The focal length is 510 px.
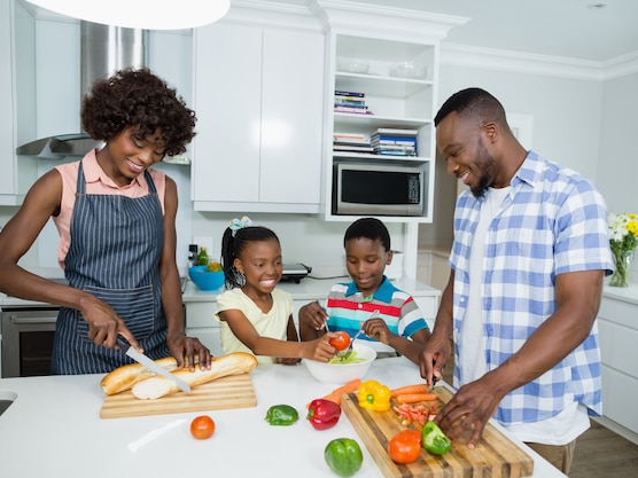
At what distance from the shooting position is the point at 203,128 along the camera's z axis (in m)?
2.78

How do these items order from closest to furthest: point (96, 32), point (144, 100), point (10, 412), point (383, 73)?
point (10, 412) < point (144, 100) < point (96, 32) < point (383, 73)

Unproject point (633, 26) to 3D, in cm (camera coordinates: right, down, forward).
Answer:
(184, -124, 292)

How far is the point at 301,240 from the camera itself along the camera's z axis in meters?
3.31

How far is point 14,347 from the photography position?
2.41m

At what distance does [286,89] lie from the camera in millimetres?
2873

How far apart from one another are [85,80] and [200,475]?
2.50m

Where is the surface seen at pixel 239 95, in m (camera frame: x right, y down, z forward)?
(-0.44, -0.79, 2.82)

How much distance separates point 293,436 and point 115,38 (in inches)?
96.7

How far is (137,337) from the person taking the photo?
154cm

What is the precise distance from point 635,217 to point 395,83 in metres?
1.70

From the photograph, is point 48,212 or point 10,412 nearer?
point 10,412

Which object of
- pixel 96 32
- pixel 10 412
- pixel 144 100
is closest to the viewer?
pixel 10 412

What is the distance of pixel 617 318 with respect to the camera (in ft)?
9.76

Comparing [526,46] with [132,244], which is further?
[526,46]

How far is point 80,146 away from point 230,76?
0.85 meters

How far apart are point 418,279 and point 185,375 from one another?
14.7ft

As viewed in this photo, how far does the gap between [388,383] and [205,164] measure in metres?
1.83

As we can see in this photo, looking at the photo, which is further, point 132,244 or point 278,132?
point 278,132

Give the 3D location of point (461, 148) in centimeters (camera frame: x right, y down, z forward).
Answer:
(36, -23, 126)

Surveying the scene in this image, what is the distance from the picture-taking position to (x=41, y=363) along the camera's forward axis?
246 cm

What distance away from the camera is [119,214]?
144 centimetres

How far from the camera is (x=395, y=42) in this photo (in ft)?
9.68
